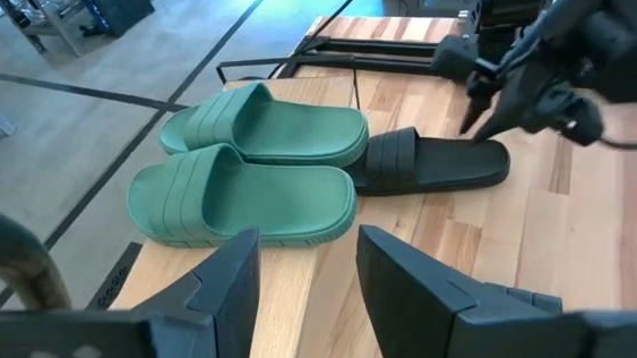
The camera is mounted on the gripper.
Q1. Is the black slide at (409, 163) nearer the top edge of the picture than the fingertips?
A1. yes

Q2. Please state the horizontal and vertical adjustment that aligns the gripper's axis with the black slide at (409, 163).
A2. 6.9 inches to the right, 4.0 inches down

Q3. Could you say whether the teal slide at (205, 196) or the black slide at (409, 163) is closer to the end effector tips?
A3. teal slide

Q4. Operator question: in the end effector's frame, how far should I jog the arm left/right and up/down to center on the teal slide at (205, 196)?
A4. 3.2 inches to the left, 3.4 inches down

